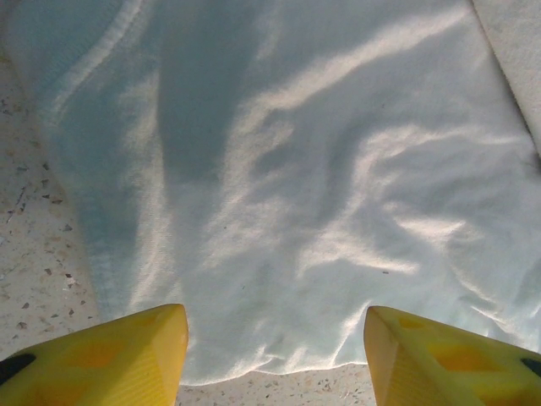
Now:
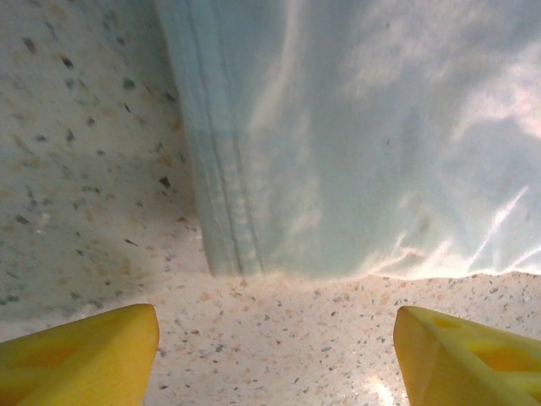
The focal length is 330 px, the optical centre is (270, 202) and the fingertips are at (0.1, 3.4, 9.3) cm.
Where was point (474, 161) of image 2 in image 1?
[320, 287]
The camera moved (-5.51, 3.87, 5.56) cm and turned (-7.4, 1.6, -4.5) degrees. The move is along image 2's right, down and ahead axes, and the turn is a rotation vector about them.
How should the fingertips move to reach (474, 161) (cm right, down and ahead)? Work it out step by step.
Same point in image 1: (320, 287)
Lens distortion: small
Corrected for the turn = (320, 287) rotated by (7.4, -1.6, 4.5) degrees = (305, 246)
Disparity in x = 305 - 474 = -169 px
Pixels from centre = 305 - 270 = 35 px
Depth = (focal length * move right - pixels from centre * move ahead) / disparity = (330 * (-5.51) - 35 * 5.56) / (-169) = (-1818.3 - 194.6) / (-169) = -2012.9 / (-169) = 11.9 cm
Right of the camera = (x - centre x) * depth / focal length = (474 - 270) * 11.9 / 330 = 7.4 cm
Down from the camera = (y - centre y) * depth / focal length = (161 - 202) * 11.9 / 330 = -1.5 cm
Offset = (right, down, depth) - fingertips = (7.4, -1.5, 11.9) - (0.1, 3.4, 9.3) = (7.3, -4.9, 2.6) cm
Between the fingers? no
